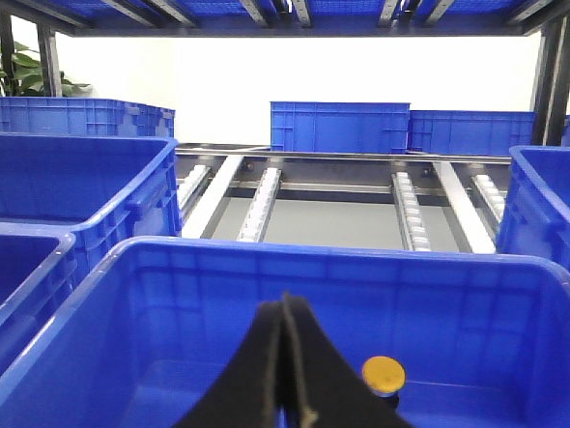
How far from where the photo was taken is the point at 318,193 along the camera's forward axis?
3.740 ft

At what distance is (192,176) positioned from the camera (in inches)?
42.40

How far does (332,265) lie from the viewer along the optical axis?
0.473 meters

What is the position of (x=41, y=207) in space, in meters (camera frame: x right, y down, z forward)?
(-0.439, -0.012, 0.851)

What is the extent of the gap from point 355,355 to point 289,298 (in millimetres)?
432

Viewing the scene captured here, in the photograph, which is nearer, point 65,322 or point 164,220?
point 65,322

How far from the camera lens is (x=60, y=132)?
4.855 ft

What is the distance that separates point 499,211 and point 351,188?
33.1cm

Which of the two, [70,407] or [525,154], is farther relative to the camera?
[525,154]

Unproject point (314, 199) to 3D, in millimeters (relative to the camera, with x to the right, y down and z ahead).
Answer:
(71, -35, 1140)

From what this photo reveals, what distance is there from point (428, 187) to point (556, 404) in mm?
733

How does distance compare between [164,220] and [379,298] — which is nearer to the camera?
[379,298]

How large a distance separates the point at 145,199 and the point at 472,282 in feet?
1.368

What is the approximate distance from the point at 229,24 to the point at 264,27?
0.476 feet

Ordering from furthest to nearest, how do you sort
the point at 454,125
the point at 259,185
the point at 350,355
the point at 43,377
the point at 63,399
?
the point at 454,125 → the point at 259,185 → the point at 350,355 → the point at 63,399 → the point at 43,377

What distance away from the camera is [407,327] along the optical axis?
19.55 inches

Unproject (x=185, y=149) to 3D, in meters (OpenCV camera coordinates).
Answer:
(-0.249, -0.161, 1.176)

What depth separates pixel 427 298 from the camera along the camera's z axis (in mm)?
479

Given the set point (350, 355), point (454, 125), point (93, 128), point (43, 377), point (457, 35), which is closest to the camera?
point (43, 377)

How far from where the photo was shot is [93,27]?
6.496 feet

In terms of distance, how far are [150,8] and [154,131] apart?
49.0 cm

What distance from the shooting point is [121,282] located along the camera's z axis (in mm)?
471

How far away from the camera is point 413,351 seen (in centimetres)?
51.0
